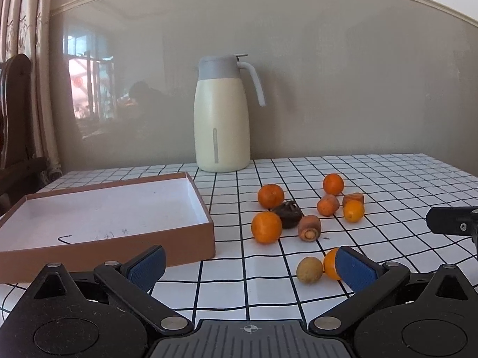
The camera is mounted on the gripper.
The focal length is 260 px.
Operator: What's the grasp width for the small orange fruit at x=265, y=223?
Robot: 3.8 centimetres or so.
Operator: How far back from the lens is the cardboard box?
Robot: It's about 34.6 centimetres away.
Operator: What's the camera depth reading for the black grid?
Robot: It's about 25.5 centimetres away.
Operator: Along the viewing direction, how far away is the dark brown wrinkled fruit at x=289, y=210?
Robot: It's 35.2 centimetres away.
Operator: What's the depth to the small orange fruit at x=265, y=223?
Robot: Depth: 31.1 centimetres.
